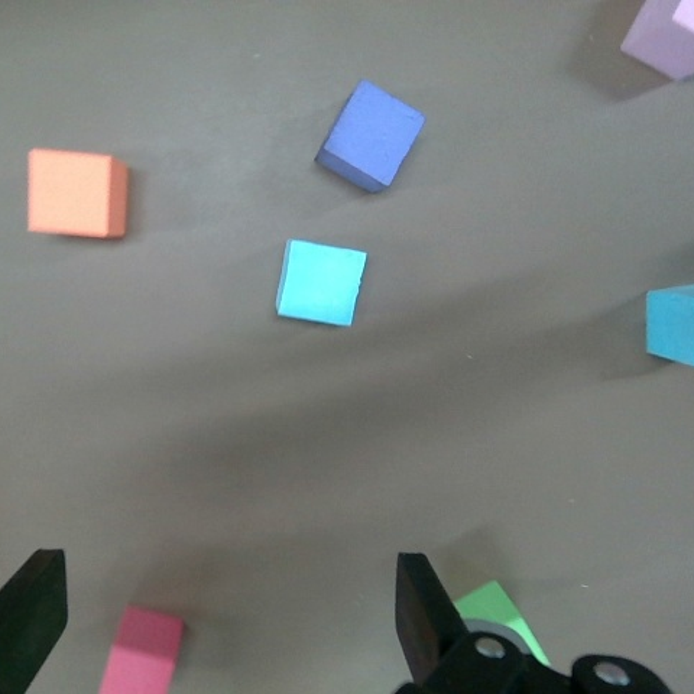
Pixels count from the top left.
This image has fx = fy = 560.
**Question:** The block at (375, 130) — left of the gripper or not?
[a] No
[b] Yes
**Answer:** [a]

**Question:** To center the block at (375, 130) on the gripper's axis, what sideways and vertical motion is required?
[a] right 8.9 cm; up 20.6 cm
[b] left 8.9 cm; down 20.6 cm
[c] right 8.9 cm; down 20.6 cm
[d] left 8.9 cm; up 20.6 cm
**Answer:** [a]

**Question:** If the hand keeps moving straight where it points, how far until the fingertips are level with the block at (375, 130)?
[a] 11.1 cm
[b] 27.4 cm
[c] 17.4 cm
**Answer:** [b]

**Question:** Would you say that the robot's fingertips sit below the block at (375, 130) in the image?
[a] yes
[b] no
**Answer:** [a]

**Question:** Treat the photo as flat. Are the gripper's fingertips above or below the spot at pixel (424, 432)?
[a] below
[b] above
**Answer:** [a]

